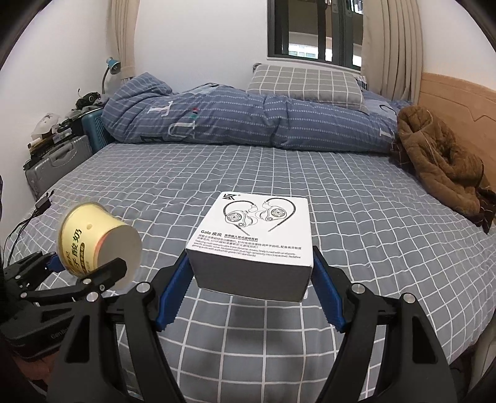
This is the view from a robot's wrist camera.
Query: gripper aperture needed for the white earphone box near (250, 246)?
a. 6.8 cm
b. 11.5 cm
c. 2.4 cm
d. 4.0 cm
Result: a. 6.8 cm
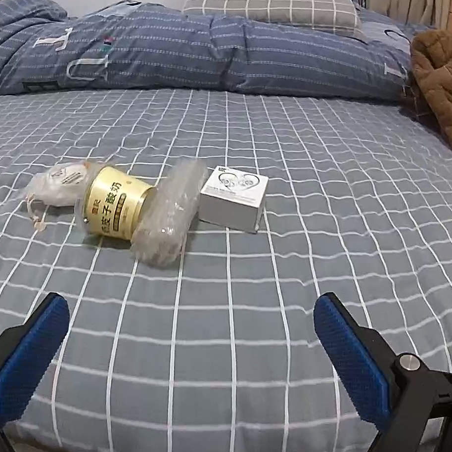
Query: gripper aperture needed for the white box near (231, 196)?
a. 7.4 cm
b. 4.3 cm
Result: a. 7.4 cm
